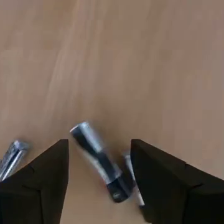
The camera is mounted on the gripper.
<question>In end-effector terms, how much left/right and up/down until the tool tip points at the small silver-and-black cylindrical battery at pixel 98,162?</question>
<answer>0.003m left; 0.007m down.</answer>
